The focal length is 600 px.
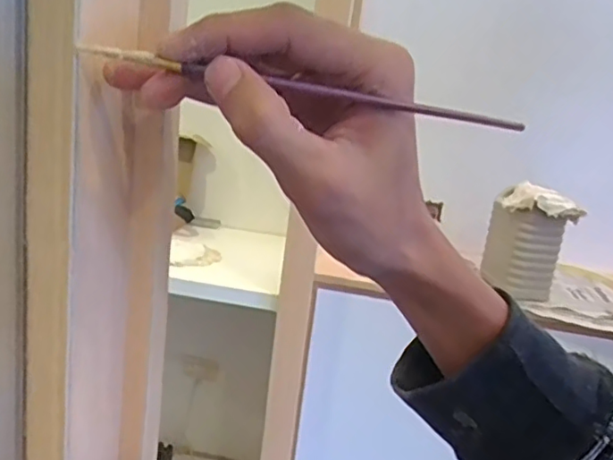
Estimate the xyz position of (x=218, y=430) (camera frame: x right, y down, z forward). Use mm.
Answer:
(-283, 642, 1943)

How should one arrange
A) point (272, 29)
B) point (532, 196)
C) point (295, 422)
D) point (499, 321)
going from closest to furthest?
point (272, 29)
point (499, 321)
point (532, 196)
point (295, 422)

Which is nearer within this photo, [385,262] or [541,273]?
[385,262]

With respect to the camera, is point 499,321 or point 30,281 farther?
point 499,321

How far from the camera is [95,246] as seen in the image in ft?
0.83

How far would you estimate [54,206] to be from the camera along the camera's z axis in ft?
0.76

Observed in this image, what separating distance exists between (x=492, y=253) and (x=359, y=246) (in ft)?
3.87

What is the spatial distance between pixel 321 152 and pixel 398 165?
0.04 meters

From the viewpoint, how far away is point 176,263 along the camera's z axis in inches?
51.10

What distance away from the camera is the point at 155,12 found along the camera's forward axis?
0.26 metres

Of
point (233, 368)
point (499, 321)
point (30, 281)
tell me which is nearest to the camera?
point (30, 281)

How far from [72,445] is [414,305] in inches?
6.29

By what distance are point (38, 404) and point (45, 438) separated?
0.050 feet

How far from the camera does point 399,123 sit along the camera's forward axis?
0.741 ft

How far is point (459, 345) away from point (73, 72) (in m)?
0.20

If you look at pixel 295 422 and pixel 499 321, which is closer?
pixel 499 321

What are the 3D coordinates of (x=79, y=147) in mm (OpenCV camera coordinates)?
(-85, -31, 227)

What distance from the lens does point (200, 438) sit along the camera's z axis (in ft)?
6.33

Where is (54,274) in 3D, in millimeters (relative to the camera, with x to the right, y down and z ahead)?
(-99, 17, 238)

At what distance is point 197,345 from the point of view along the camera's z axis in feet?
6.40

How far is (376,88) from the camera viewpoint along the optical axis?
0.22 m

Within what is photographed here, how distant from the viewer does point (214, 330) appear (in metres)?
1.95

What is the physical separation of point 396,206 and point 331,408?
1.24 m
